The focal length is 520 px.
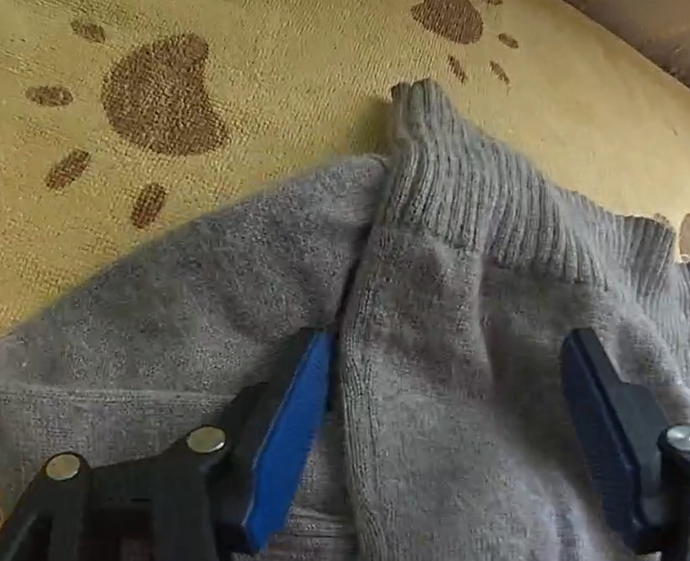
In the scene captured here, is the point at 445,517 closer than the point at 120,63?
Yes

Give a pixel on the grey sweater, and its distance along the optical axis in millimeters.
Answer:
(480, 473), 119 millimeters

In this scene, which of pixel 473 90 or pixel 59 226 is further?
pixel 473 90

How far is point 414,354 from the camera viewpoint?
0.413ft

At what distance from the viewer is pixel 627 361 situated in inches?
5.40

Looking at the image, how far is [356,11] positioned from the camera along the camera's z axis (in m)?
0.180

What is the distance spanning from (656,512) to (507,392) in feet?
0.231

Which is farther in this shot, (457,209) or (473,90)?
(473,90)

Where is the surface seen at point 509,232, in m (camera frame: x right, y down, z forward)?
(0.046, -0.013, 0.138)

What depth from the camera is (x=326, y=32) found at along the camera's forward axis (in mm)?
171

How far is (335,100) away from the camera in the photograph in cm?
16.5

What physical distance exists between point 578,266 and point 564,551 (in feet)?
0.273

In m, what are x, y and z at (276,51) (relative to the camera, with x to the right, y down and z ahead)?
(-0.026, -0.075, 0.160)

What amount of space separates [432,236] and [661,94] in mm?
247

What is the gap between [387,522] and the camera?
0.107 metres

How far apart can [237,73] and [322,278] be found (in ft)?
0.251

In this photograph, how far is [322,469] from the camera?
0.367ft

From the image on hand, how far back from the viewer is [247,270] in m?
0.120
